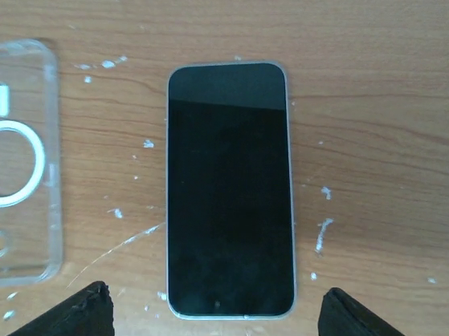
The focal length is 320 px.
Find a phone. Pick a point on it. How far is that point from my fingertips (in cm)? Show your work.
Where the fingertips would meet: pixel (218, 297), depth ≈ 9.6 cm
Phone: pixel (232, 260), depth ≈ 17.4 cm
Ahead = object depth − fingertip depth = 17.4 − 9.6 = 7.8 cm
Right of the fingertips ≈ 0.9 cm
Down from the fingertips ≈ 0.6 cm
Distance = √(ahead² + right² + down²) = √(7.8² + 0.9² + 0.6²) = 7.9 cm
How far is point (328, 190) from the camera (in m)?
0.182
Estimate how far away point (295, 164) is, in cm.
18.4
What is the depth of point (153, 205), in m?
0.190
